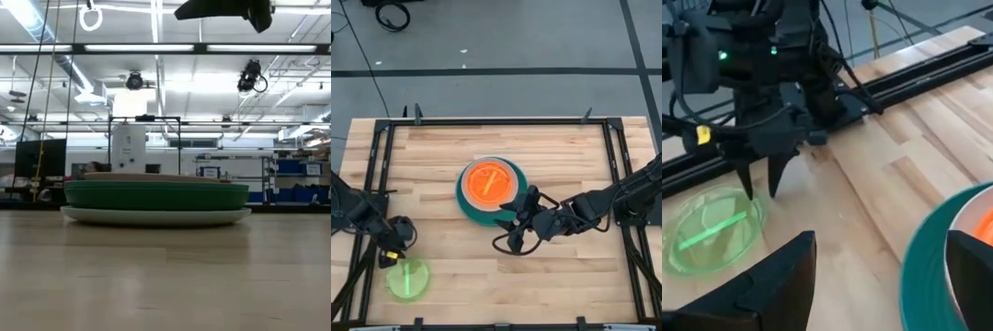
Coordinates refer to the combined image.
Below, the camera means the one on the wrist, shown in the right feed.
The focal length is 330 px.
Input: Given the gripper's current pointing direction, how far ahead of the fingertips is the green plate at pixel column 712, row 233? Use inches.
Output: Roughly 12.1 inches ahead of the tips.
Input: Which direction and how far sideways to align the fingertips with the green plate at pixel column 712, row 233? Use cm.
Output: 20.9 centimeters to the left, more or less.
